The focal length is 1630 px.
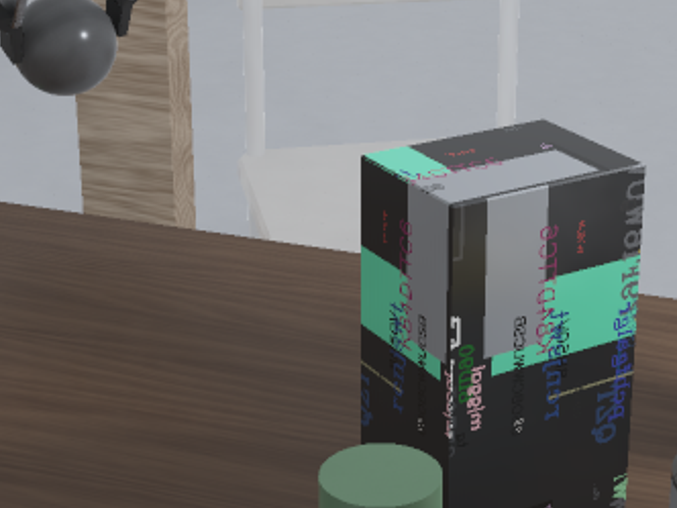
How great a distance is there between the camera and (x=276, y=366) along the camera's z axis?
2.800ft

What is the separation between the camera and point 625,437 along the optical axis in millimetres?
683

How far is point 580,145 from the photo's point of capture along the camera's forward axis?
65.7 centimetres

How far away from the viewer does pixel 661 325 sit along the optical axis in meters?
0.893

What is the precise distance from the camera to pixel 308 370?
2.784 ft

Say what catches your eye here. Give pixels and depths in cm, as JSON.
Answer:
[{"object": "ball", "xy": [66, 43], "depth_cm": 100.9}, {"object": "box", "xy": [504, 333], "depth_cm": 62.9}]
